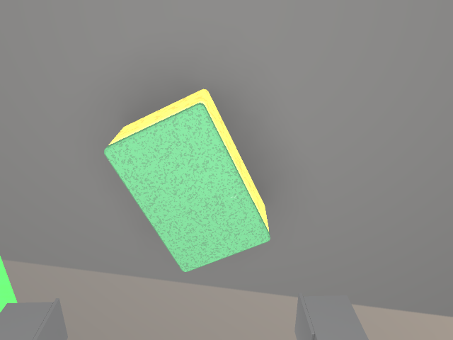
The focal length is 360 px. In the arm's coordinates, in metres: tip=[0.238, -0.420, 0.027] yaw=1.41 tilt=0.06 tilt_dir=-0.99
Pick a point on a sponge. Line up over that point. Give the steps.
Sponge: pixel (190, 182)
Where the gripper would land: (202, 180)
Offset right in the picture ≈ -0.006 m
Offset up in the picture ≈ -0.001 m
Picture right, in the arm's axes = (cos(yaw), sin(yaw)) = (cos(1.41), sin(1.41)) = (0.160, 0.987)
Picture up, in the arm's axes = (-sin(yaw), cos(yaw)) = (-0.987, 0.160)
Move = offset right · picture right + offset up · picture up = -0.006 · (0.160, 0.987) + (-0.001) · (-0.987, 0.160) = (0.000, -0.006) m
Goal = tip + move = (0.238, -0.420) + (0.000, -0.006) = (0.238, -0.426) m
Length of the move = √(0.000² + (-0.006)²) = 0.006 m
Already lined up (within 0.02 m)? 0.006 < 0.02, so yes
